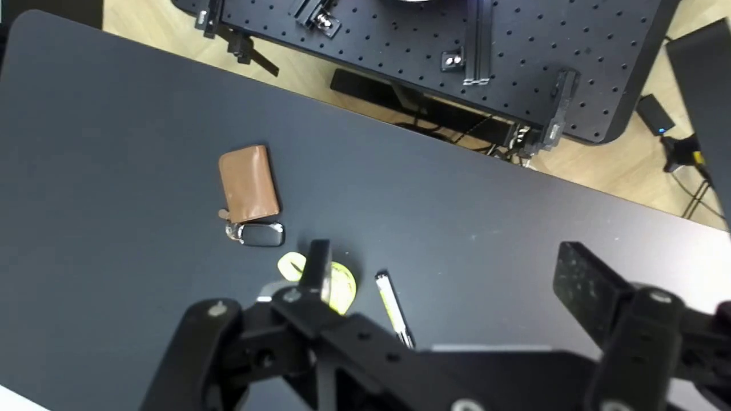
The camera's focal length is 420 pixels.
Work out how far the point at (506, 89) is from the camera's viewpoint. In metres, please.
0.559 m
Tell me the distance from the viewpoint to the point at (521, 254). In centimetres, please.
60.6 cm
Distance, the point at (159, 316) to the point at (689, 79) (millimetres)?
771 mm
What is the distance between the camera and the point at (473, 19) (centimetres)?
54.6 cm
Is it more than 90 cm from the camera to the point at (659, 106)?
yes
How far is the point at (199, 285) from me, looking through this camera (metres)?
0.702 m
